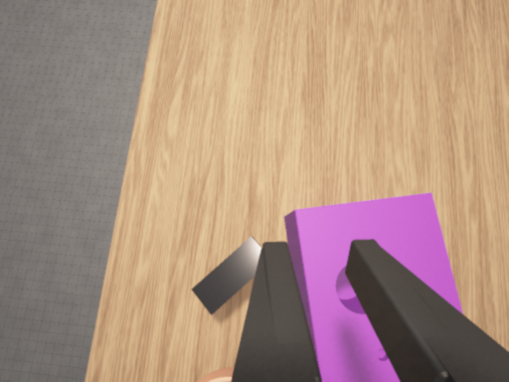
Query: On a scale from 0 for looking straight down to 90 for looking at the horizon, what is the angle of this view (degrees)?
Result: 10
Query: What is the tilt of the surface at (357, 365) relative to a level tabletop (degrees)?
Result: 0
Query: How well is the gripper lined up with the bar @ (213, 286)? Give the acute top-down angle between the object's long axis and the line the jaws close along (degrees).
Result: 40
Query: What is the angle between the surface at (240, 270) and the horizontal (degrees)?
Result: 0
